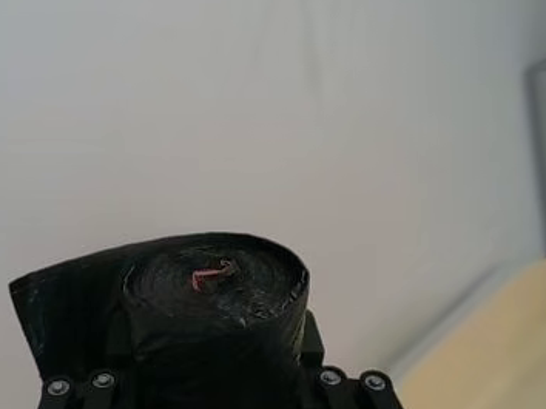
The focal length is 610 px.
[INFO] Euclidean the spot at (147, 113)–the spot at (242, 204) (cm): 10
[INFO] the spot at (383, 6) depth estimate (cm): 59
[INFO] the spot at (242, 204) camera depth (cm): 46
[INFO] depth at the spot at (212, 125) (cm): 44
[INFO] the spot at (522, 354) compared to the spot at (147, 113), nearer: spot at (147, 113)
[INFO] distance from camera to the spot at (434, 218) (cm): 66
